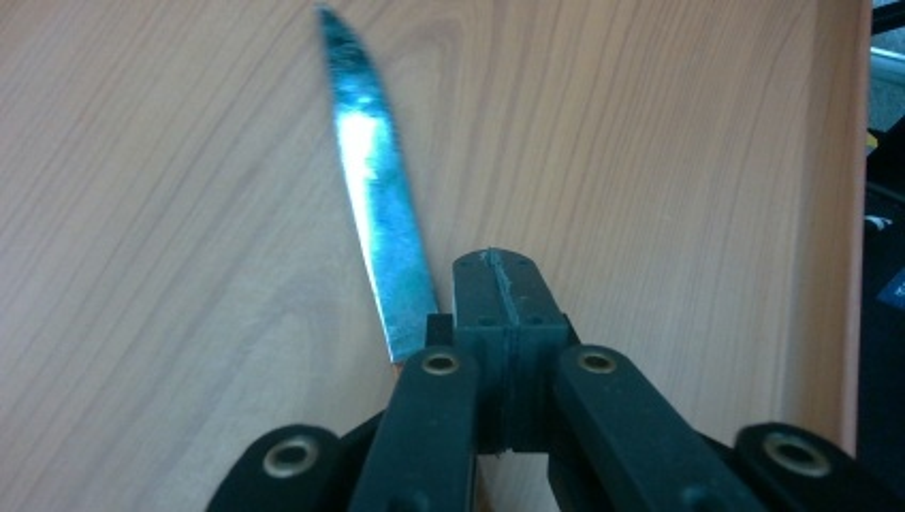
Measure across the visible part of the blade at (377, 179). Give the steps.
Physical size ≈ 1.6 cm
Edge pixels: (349, 187), (405, 173)
Size in the image = sqrt((405 - 349)^2 + (187 - 173)^2) = 58 px
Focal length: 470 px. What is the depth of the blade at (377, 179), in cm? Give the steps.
Depth = focal length * physical size / size in the image = 470 * 1.6 / 58 = 13.0 cm
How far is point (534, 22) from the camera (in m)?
0.153
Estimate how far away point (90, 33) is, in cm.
14.3
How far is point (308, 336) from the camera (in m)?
0.114
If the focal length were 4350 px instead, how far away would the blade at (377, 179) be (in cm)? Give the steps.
Depth = focal length * physical size / size in the image = 4350 * 1.6 / 58 = 120.0 cm
